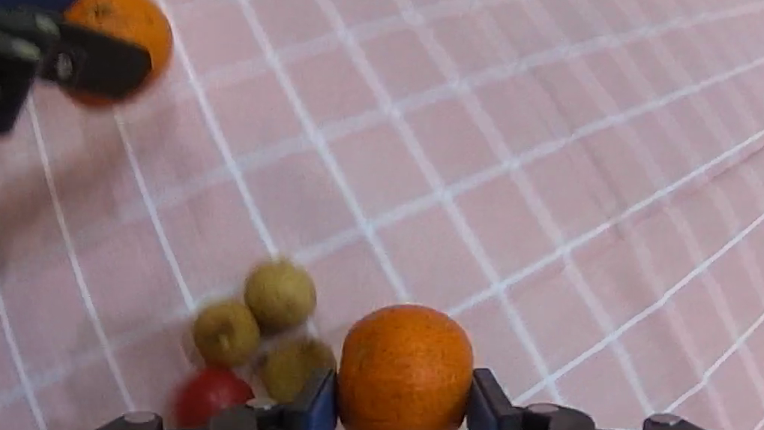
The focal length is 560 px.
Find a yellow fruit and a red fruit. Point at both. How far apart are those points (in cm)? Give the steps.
Yellow fruit: pixel (226, 338), depth ~ 18.1 cm
Red fruit: pixel (214, 388), depth ~ 17.4 cm
Difference across the image ~ 1.6 cm
Depth difference = 18.1 - 17.4 = 0.7 cm
Total distance = sqrt(difference across the image**2 + depth difference**2) = sqrt(1.6**2 + 0.7**2) = 1.7 cm
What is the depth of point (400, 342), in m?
0.128
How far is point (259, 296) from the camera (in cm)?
19.0
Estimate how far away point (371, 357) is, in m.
0.127
